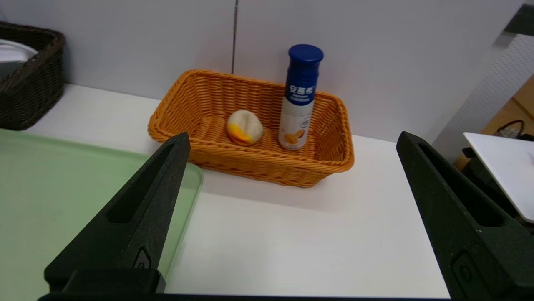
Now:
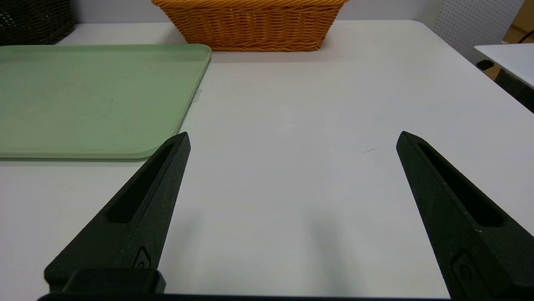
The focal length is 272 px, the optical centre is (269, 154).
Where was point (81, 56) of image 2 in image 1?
[63, 154]
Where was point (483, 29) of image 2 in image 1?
[473, 109]
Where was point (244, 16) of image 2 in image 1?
[244, 160]
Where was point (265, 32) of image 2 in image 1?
[262, 171]
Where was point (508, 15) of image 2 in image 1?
[496, 102]
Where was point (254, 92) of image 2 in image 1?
[239, 256]
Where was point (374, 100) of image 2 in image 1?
[356, 290]
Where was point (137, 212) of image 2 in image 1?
on the gripper
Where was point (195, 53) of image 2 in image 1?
[186, 173]
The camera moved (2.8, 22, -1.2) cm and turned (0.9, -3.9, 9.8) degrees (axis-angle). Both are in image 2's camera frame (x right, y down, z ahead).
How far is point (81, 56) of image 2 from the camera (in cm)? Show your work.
Same point in image 1: (63, 154)
Lens distortion: small
Corrected for the turn = (63, 154) rotated by (-0.9, 3.9, -9.8) degrees = (94, 190)
Parallax in y = 190 - 56 = 134 px
Pixels from centre = 190 - 154 = 36 px
Depth = (focal length * move down - pixels from centre * move ahead) / parallax = (272 * 22 - 36 * (-1.2)) / 134 = (5984 - (-43.2)) / 134 = 6027.2 / 134 = 45.0 cm
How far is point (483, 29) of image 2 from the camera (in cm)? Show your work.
Same point in image 1: (473, 109)
Lens distortion: small
Corrected for the turn = (473, 109) rotated by (-0.9, 3.9, -9.8) degrees = (492, 74)
Parallax in y = 74 - 29 = 45 px
Pixels from centre = 74 - 154 = -80 px
Depth = (focal length * move down - pixels from centre * move ahead) / parallax = (272 * 22 - (-80) * (-1.2)) / 45 = (5984 - 96) / 45 = 5888 / 45 = 130.8 cm
